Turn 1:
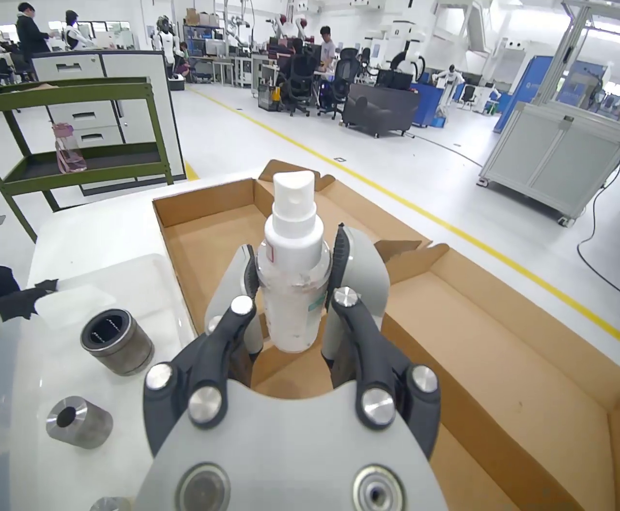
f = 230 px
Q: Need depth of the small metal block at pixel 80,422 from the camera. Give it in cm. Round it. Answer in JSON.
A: {"estimate_cm": 19}
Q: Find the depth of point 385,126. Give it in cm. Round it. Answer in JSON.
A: {"estimate_cm": 297}
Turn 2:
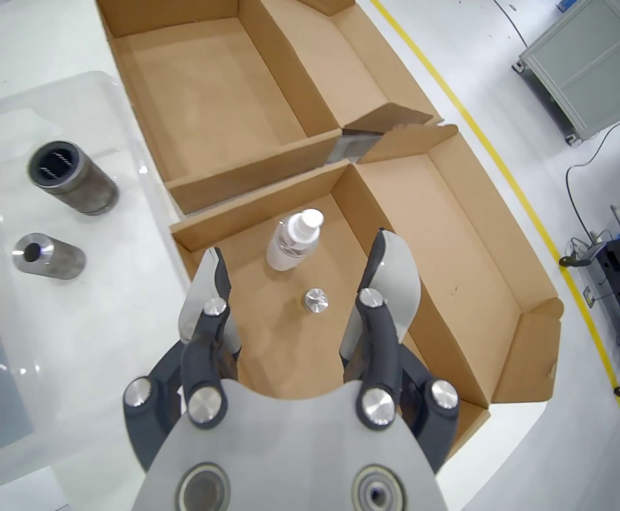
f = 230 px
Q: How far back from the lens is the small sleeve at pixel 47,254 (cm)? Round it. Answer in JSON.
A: {"estimate_cm": 20}
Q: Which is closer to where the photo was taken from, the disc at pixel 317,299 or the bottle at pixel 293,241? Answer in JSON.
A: {"estimate": "bottle"}
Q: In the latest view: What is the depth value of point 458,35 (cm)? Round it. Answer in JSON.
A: {"estimate_cm": 159}
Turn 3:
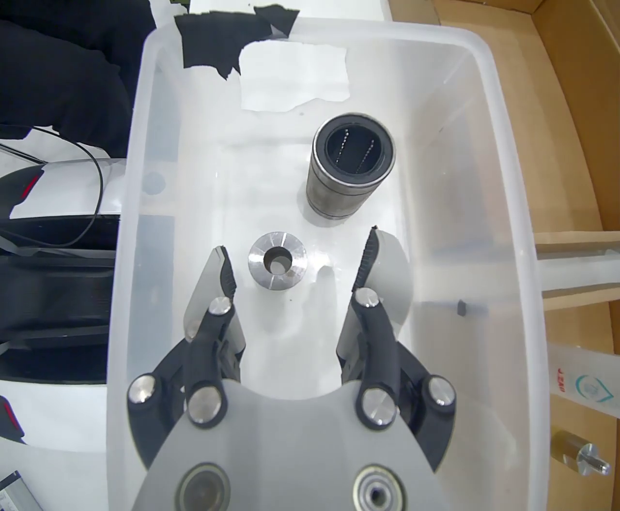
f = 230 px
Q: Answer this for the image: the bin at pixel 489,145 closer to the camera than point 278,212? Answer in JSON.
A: {"estimate": true}
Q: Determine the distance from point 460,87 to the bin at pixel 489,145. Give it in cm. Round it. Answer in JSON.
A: {"estimate_cm": 5}
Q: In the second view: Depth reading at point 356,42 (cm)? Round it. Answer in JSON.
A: {"estimate_cm": 42}
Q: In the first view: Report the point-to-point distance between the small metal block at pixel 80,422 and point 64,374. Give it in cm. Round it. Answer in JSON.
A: {"estimate_cm": 11}
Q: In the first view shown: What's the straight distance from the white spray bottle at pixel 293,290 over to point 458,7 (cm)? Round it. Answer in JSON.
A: {"estimate_cm": 634}
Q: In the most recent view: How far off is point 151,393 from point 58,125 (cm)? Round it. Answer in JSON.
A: {"estimate_cm": 56}
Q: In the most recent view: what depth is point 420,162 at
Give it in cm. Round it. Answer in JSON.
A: {"estimate_cm": 19}
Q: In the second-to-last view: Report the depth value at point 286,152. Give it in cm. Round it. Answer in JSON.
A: {"estimate_cm": 26}
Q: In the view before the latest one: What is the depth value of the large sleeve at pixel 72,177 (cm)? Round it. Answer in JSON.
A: {"estimate_cm": 20}
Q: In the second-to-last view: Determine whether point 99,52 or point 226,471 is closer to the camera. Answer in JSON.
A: {"estimate": "point 226,471"}
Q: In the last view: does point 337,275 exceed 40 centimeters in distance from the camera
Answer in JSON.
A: {"estimate": false}
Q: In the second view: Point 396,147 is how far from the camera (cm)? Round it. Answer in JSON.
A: {"estimate_cm": 29}
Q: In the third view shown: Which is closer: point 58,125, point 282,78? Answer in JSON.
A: {"estimate": "point 282,78"}
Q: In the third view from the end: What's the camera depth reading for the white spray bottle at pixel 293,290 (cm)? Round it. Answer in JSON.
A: {"estimate_cm": 11}
